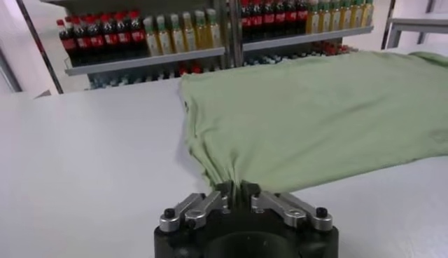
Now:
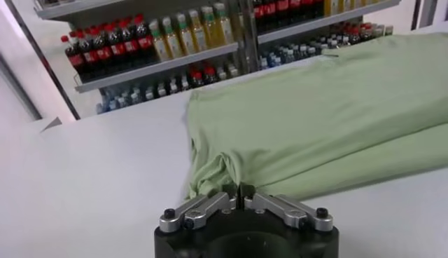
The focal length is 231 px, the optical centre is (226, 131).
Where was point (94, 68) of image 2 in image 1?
[85, 54]
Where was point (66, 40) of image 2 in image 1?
[62, 24]
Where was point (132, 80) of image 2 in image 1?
[122, 70]
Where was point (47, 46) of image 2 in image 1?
[42, 27]
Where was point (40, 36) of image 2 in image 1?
[35, 16]
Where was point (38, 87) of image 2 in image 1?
[25, 66]
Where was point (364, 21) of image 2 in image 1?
[342, 44]
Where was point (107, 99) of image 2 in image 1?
[95, 86]
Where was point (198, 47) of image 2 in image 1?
[188, 47]
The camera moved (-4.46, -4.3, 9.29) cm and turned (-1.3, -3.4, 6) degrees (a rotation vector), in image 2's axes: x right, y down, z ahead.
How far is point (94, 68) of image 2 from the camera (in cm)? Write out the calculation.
Same point in image 1: (85, 54)
Lens distortion: small
Without the rotation = (85, 54) rotated by (1.3, 3.4, -6) degrees = (95, 65)
Shift in y = 65 - 68 = -3 px, too small to triangulate
Depth ~ 120.5 cm
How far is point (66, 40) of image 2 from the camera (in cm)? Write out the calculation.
Same point in image 1: (62, 24)
Lens distortion: small
Without the rotation = (62, 24) rotated by (1.3, 3.4, -6) degrees = (70, 39)
Shift in x = 70 - 66 = 4 px, too small to triangulate
Depth ~ 111.8 cm
